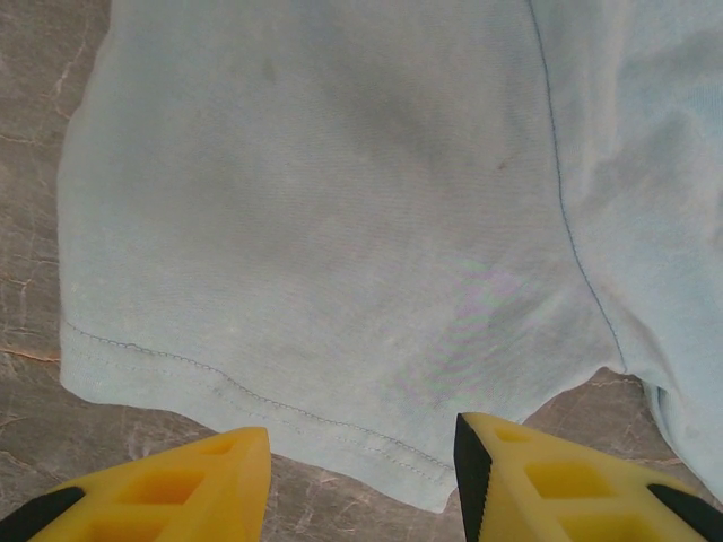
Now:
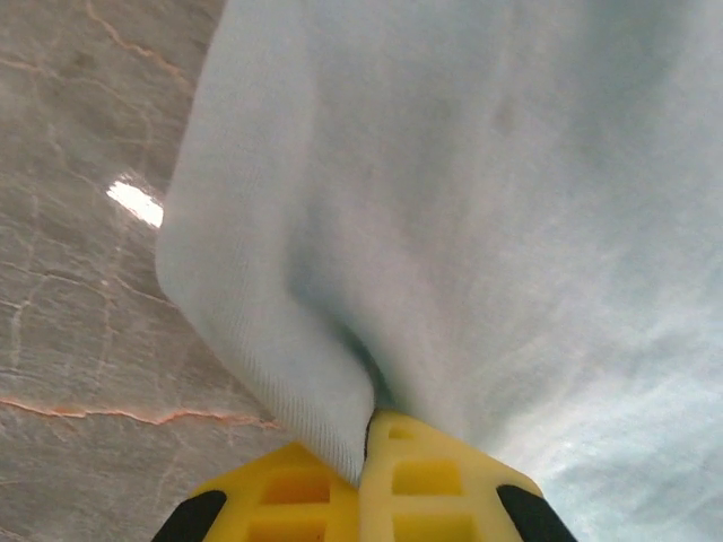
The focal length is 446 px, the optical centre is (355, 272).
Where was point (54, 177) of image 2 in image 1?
[43, 200]
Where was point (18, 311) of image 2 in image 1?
[24, 286]
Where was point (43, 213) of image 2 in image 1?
[37, 222]
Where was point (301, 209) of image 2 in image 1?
[184, 204]
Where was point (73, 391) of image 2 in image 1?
[60, 341]
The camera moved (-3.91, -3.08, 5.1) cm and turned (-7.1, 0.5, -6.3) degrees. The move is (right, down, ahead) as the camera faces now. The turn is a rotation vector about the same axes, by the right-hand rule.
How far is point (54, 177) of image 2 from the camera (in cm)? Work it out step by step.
In image 1: (43, 200)
Lens distortion: small
Without the rotation = (43, 200) rotated by (7.1, -0.5, 6.3) degrees = (40, 105)
Parallax in y = 105 − 177 = -72 px
Pixels from centre = 105 − 272 = -167 px
Depth = (focal length × move down − pixels from centre × move ahead) / parallax = (446 × (-3.08) − (-167) × 5.1) / (-72) = (-1373.68 − (-851.7)) / (-72) = -521.98 / (-72) = 7.2 cm
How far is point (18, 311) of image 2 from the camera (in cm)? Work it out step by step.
In image 1: (24, 286)
Lens distortion: small
Without the rotation = (24, 286) rotated by (7.1, -0.5, 6.3) degrees = (18, 193)
Parallax in y = 193 − 311 = -118 px
Pixels from centre = 193 − 272 = -79 px
Depth = (focal length × move down − pixels from centre × move ahead) / parallax = (446 × (-3.08) − (-79) × 5.1) / (-118) = (-1373.68 − (-402.9)) / (-118) = -970.78 / (-118) = 8.2 cm
